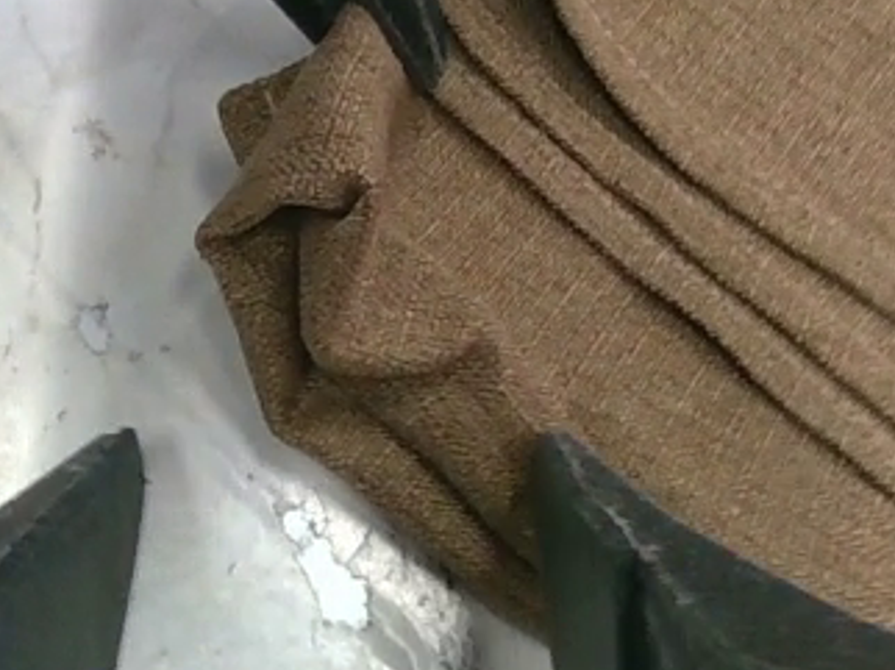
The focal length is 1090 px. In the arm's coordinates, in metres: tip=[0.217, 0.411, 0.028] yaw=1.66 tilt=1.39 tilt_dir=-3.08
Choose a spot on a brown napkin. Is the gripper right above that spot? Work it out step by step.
Brown napkin: at (751, 207)
Spot straight below the gripper: (333, 480)
Offset right in the image ≈ 0.065 m
Offset up in the image ≈ 0.045 m
Image right, in the arm's axes = (cos(yaw), sin(yaw)) = (cos(1.66), sin(1.66)) = (-0.089, 0.996)
Image up, in the arm's axes = (-sin(yaw), cos(yaw)) = (-0.996, -0.089)
Move = offset right · image right + offset up · image up = 0.065 · (-0.089, 0.996) + 0.045 · (-0.996, -0.089) = (-0.051, 0.061) m
Goal = tip + move = (0.217, 0.411) + (-0.051, 0.061) = (0.166, 0.472) m
Length of the move = √((-0.051)² + 0.061²) = 0.080 m
Lined up (within 0.02 m)? 0.080 ≥ 0.02, so no
